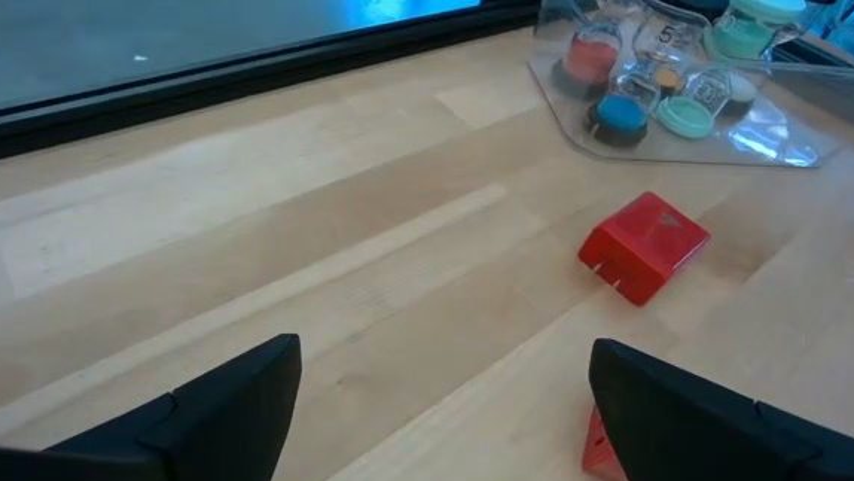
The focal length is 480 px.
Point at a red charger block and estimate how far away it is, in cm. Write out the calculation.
Location: (647, 239)
Opposite edges: (613, 215), (672, 274)
Span in pixels = √((672 - 613)² + (274 - 215)²) = 83 px
True span ≈ 4.4 cm
Depth = focal length · true span / span in pixels = 480 · 4.4 / 83 = 25.4 cm
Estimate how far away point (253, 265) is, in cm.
24.3
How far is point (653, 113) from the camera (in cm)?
37.6
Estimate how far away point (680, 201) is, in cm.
32.9
